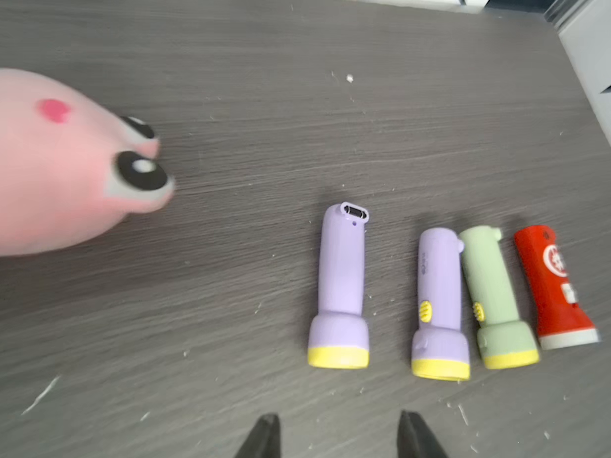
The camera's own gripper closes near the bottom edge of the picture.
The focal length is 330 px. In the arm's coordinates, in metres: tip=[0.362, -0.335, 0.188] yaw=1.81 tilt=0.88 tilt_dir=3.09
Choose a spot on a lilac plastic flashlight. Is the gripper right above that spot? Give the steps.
Lilac plastic flashlight: at (340, 329)
Spot straight below the gripper: (260, 399)
Offset right in the image ~ 0.047 m
Offset up in the image ~ 0.043 m
Image right, in the arm's axes = (cos(yaw), sin(yaw)) = (cos(1.81), sin(1.81)) = (-0.237, 0.972)
Image up, in the arm's axes = (-sin(yaw), cos(yaw)) = (-0.972, -0.237)
Move = offset right * image right + offset up * image up = 0.047 * (-0.237, 0.972) + 0.043 * (-0.972, -0.237) = (-0.053, 0.035) m
Goal = tip + move = (0.362, -0.335) + (-0.053, 0.035) = (0.309, -0.300) m
Distance to move = sqrt((-0.053)**2 + 0.035**2) = 0.064 m
Lined up (within 0.02 m)? 0.064 >= 0.02, so no
